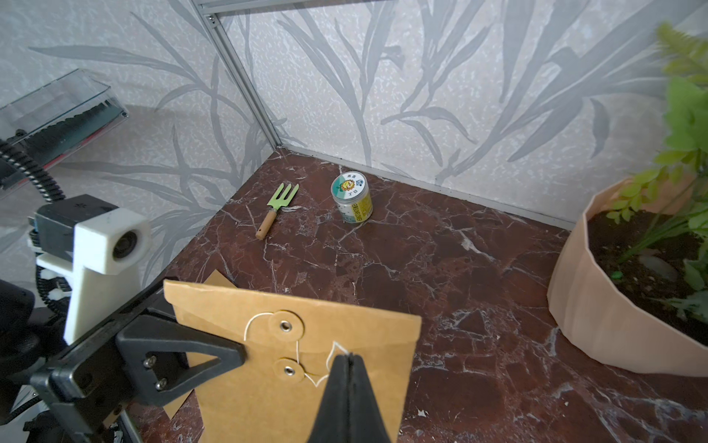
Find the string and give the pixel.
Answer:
(297, 352)

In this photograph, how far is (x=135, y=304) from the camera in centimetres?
20.0

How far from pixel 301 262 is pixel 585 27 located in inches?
22.90

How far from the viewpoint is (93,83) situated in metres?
0.504

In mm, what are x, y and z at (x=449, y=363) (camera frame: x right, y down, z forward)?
(169, 213, 404)

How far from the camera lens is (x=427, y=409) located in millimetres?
378

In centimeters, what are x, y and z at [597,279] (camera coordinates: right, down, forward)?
(26.5, 5.5, 26.1)

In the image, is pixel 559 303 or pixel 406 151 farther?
pixel 406 151

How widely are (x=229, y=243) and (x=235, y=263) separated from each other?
0.073 meters

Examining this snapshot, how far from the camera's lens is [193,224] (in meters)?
0.783

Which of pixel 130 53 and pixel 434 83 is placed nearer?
pixel 434 83

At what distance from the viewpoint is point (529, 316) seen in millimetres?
412

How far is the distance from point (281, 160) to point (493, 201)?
631mm

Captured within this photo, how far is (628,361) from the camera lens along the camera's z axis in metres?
0.302

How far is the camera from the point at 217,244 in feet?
2.258

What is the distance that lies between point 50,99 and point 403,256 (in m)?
0.752

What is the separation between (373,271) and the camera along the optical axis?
52.6 cm

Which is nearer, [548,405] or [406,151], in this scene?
[548,405]
